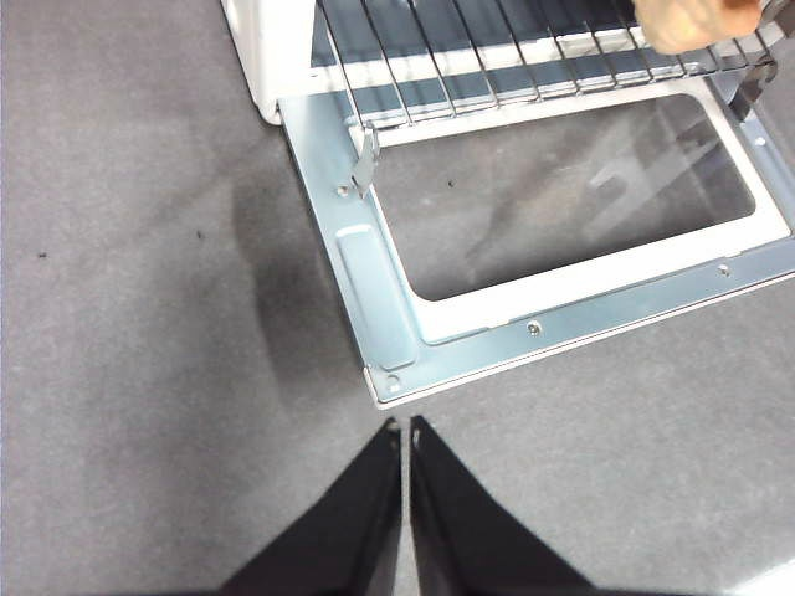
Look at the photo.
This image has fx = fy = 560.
<question>What planar move lines the claw up with the bread, no forward motion?</question>
<answer>The offset is 13.7 centimetres right and 10.3 centimetres up.</answer>
<question>How far must the jaws travel forward to reach the level of the bread?</question>
<answer>Close to 18.9 centimetres.</answer>
